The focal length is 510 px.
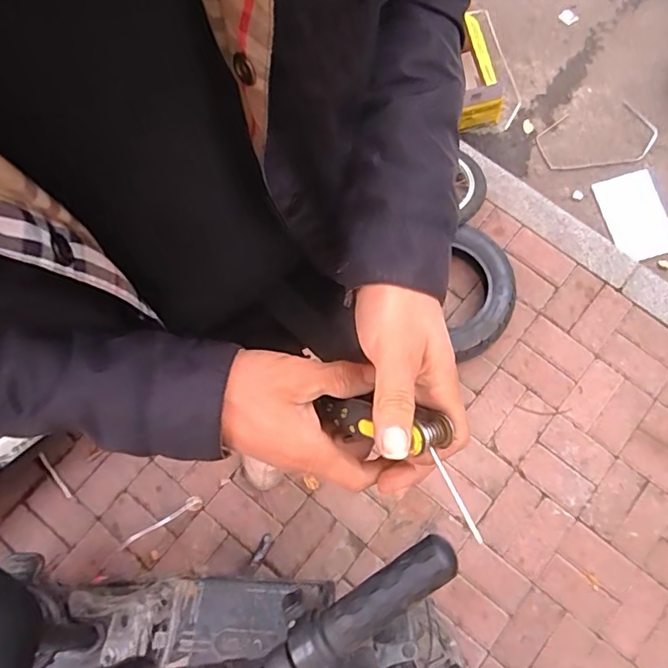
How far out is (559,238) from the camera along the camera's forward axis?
1409mm

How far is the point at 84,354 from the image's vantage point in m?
0.33

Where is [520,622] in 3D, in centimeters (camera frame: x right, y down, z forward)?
(46.6, 71.1, 116.6)

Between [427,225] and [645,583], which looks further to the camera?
[645,583]

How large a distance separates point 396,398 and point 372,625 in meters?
0.18

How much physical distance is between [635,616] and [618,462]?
0.37 meters

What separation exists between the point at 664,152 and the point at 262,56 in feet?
5.83

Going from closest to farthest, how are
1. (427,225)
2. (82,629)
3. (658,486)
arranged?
(427,225)
(82,629)
(658,486)

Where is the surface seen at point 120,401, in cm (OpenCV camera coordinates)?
(-12.1, 4.0, 32.3)

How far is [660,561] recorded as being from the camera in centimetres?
114.2

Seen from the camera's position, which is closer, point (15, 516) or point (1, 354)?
point (1, 354)

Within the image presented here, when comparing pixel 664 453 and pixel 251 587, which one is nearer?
pixel 251 587

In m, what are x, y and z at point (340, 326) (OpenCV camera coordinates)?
(0.014, -0.008, 0.564)

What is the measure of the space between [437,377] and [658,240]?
156.9 cm

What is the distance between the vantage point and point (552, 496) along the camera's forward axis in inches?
48.18

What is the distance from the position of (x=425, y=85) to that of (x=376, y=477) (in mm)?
268

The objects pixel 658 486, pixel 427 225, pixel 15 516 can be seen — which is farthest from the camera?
pixel 15 516

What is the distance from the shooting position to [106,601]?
1.08 m

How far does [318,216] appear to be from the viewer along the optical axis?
14.10 inches

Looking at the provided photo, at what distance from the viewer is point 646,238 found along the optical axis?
1492mm

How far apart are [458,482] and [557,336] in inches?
19.54

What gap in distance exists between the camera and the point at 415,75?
33.4 centimetres

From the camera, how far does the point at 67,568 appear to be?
1.45 m
